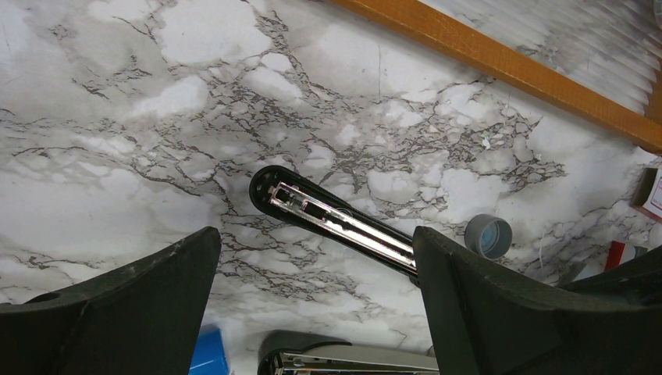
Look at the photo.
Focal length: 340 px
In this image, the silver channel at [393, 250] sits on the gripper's right.
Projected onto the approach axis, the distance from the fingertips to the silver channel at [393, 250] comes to 1.2 inches.
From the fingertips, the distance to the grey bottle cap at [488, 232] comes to 6.4 inches.
